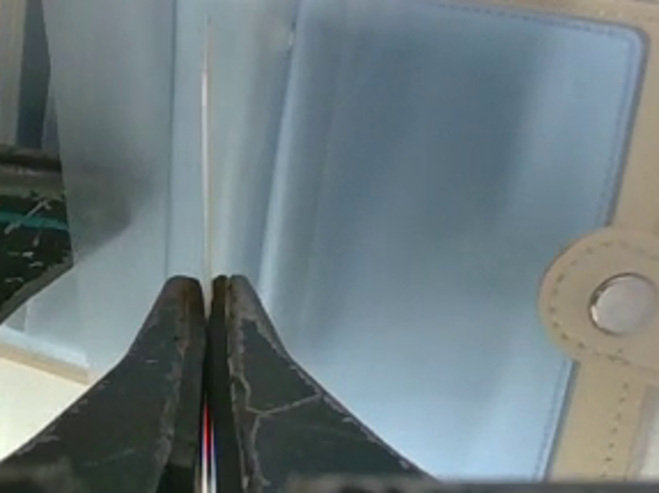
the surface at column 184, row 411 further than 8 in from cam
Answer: Nope
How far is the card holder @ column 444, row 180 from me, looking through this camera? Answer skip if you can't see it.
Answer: 7.3 in.
